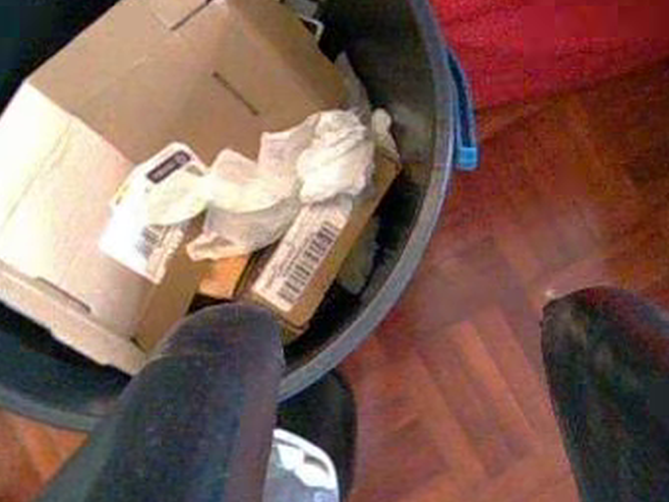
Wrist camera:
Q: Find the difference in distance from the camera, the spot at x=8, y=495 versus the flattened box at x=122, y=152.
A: ~19.3 cm.
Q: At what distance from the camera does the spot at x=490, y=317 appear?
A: ~64.0 cm.
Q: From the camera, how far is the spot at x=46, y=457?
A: ~65.8 cm.
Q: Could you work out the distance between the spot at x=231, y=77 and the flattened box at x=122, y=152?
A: ~7.7 cm.
